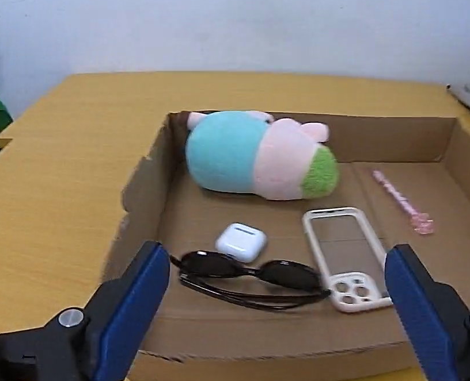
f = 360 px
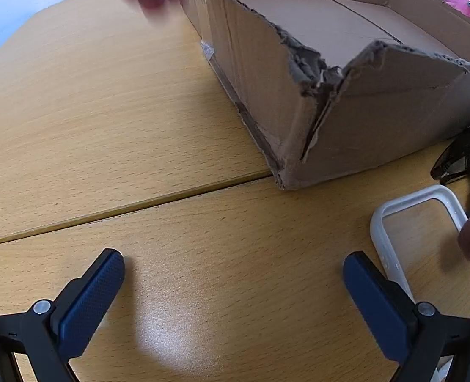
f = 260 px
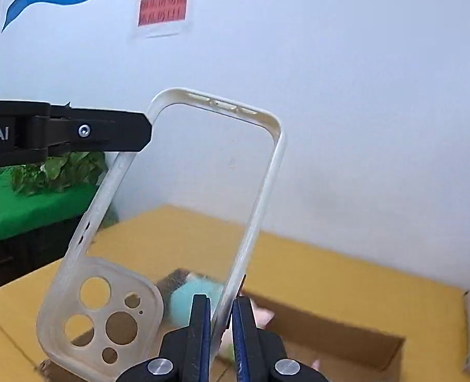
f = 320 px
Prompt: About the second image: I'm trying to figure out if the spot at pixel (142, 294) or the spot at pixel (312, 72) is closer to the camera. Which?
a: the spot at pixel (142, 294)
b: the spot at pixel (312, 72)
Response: b

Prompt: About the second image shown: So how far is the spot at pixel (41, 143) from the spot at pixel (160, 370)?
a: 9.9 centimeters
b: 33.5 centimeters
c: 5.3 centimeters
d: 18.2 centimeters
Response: d

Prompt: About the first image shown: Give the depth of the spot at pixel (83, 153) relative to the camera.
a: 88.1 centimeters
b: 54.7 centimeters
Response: b

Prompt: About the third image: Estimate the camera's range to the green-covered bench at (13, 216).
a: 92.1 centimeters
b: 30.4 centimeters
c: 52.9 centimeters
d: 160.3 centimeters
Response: a

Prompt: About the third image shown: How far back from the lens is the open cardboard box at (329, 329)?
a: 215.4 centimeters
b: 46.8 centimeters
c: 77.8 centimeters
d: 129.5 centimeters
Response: b

